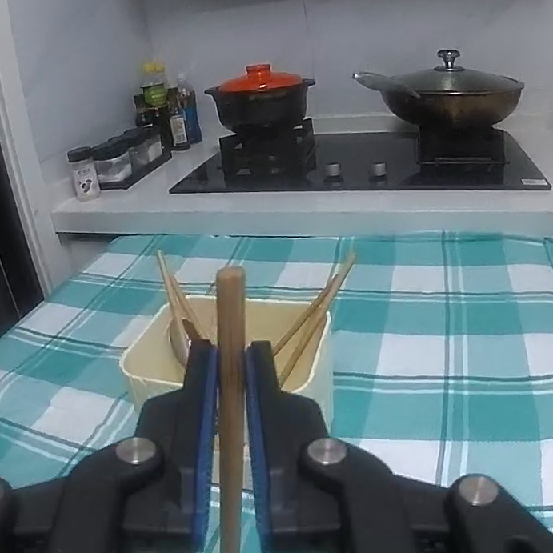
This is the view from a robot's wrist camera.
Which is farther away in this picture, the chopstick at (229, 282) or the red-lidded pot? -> red-lidded pot
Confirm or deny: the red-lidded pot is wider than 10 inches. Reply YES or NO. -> NO.
